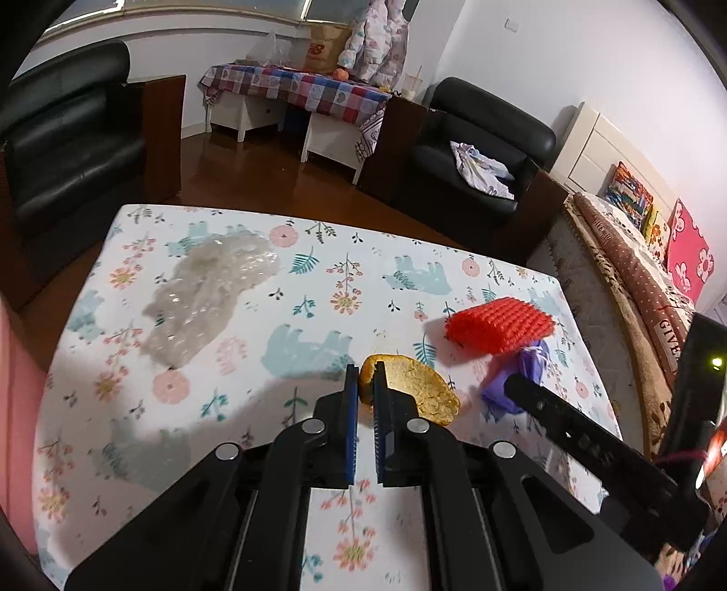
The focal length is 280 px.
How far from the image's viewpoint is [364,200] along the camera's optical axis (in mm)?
1343

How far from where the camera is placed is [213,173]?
45.98 inches

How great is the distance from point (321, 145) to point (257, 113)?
2.039 ft

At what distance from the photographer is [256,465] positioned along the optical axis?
0.067 metres

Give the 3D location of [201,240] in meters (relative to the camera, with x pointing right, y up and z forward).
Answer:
(-0.129, 0.046, 0.190)

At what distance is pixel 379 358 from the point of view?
0.454 ft

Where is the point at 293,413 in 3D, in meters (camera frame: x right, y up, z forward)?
(-0.039, -0.062, 0.140)

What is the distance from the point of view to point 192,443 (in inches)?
4.29

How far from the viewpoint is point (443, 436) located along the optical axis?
73 millimetres

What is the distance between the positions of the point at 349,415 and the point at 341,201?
4.285 feet

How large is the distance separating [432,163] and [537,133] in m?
0.836

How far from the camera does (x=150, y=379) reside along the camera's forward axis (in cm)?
11.9

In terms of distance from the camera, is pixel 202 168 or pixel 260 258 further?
pixel 202 168

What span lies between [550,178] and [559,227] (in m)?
0.220

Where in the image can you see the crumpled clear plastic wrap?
[204, 296]

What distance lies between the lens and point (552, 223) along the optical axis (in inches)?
40.53

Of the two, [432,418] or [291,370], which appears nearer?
[432,418]

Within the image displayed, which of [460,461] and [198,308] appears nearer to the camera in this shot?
[460,461]
